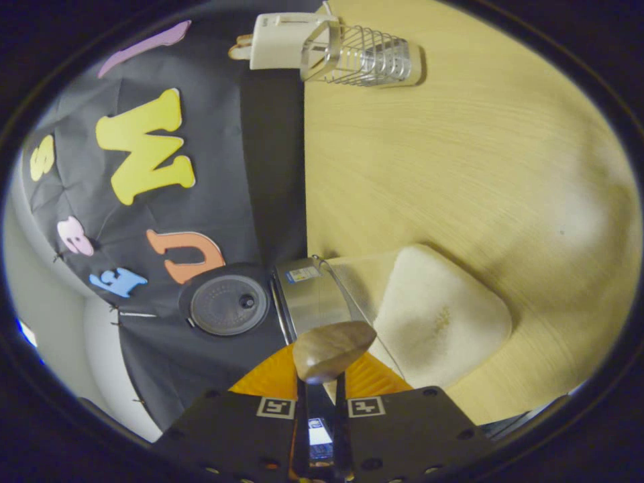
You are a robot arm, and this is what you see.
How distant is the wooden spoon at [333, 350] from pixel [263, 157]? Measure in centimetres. roughly 63 centimetres
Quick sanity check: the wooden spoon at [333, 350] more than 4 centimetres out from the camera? yep
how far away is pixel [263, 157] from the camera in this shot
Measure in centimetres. roughly 59 centimetres
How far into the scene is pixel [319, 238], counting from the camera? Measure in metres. roughly 0.67 metres
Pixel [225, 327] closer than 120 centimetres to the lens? yep
